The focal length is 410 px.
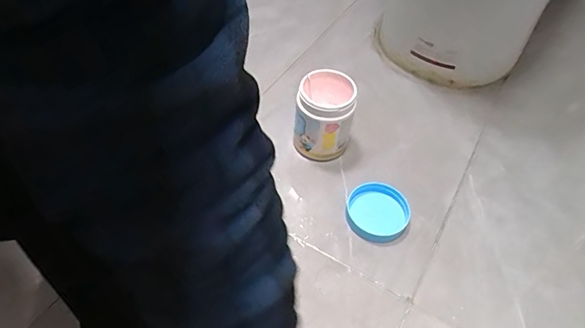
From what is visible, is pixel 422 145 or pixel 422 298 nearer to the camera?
pixel 422 298

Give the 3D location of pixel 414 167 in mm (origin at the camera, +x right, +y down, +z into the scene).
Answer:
(207, 6, 701)

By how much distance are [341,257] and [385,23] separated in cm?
50.3

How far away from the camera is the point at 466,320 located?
543mm

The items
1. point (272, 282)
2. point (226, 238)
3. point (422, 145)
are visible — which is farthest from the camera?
point (422, 145)

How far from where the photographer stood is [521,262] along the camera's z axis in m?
0.615

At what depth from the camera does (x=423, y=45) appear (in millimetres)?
731

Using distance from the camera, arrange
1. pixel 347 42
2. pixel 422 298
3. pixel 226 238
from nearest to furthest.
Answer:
pixel 226 238 < pixel 422 298 < pixel 347 42

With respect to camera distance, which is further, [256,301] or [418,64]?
[418,64]

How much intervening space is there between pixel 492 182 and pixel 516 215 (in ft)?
0.238

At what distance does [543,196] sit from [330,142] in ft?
1.137

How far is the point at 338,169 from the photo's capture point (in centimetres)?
69.0

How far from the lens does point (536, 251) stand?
0.619m

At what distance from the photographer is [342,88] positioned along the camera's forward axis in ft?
2.090

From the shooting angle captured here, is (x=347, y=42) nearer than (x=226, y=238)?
No

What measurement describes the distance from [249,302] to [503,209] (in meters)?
0.561

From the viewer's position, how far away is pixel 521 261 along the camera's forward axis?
616mm

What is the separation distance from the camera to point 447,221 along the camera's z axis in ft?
2.097

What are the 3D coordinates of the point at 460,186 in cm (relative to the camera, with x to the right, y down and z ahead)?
(26.6, 3.6, 65.7)

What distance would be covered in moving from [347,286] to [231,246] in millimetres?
401

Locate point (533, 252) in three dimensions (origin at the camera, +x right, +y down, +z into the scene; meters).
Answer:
(0.361, 0.133, 0.620)

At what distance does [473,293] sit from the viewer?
562 millimetres

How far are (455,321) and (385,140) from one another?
1.038 ft
